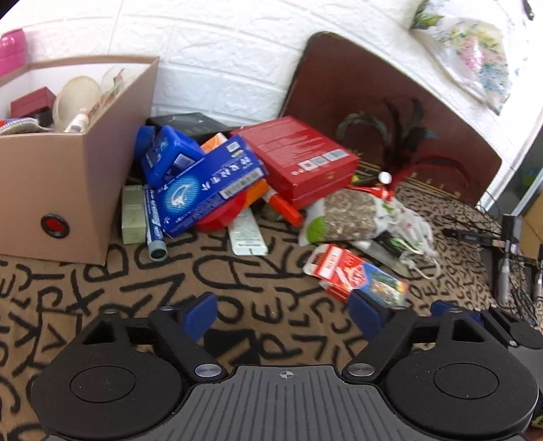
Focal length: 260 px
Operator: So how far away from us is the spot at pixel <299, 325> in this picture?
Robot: I'd estimate 0.218 meters.
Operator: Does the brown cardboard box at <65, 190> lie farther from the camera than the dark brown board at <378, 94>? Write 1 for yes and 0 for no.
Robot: 0
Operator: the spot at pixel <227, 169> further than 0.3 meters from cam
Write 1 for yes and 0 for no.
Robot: 0
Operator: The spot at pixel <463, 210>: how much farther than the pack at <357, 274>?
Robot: Depth difference is 0.389 meters.
